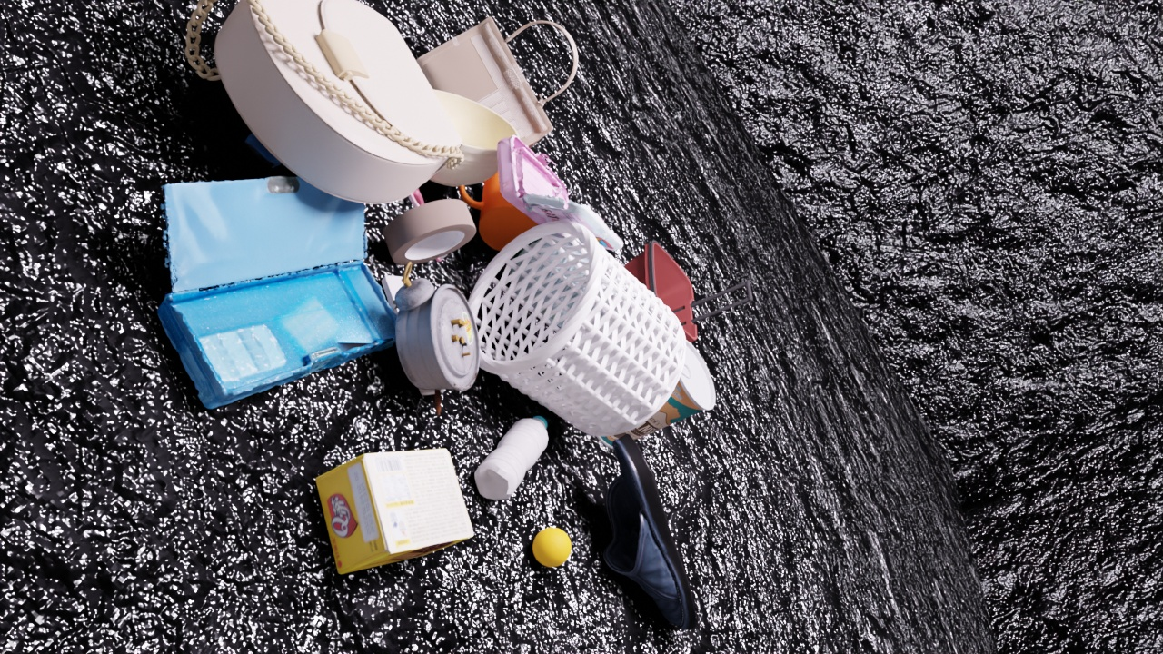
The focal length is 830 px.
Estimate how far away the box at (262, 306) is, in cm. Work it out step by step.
Edge pixels: (158, 309), (392, 309)
True size ≈ 19.9 cm
Size in pixels = 392 - 158 = 234 px
Distance = focal length · true size / size in pixels = 830 · 19.9 / 234 = 70.6 cm
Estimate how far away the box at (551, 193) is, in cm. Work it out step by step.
Edge pixels: (502, 139), (618, 254)
True size ≈ 19.4 cm
Size in pixels = √((618 - 502)² + (254 - 139)²) = 163 px
Distance = focal length · true size / size in pixels = 830 · 19.4 / 163 = 98.8 cm
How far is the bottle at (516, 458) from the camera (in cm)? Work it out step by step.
Edge pixels: (540, 416), (483, 498)
True size ≈ 10.6 cm
Size in pixels = √((540 - 483)² + (498 - 416)²) = 100 px
Distance = focal length · true size / size in pixels = 830 · 10.6 / 100 = 88.0 cm
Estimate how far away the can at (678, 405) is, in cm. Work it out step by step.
Edge pixels: (693, 344), (634, 438)
True size ≈ 14.6 cm
Size in pixels = √((693 - 634)² + (438 - 344)²) = 111 px
Distance = focal length · true size / size in pixels = 830 · 14.6 / 111 = 109.2 cm
